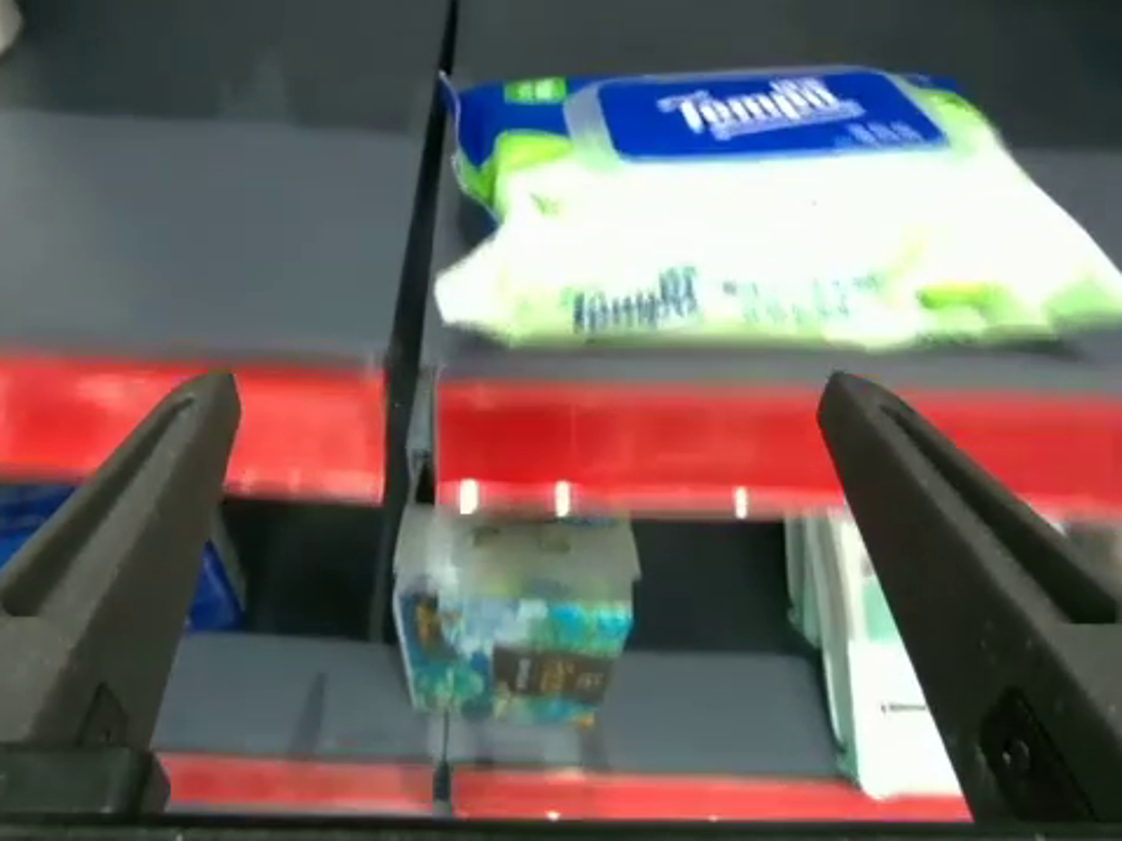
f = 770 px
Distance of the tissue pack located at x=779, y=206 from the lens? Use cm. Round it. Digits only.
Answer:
22
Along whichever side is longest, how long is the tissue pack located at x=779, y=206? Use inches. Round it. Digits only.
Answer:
7
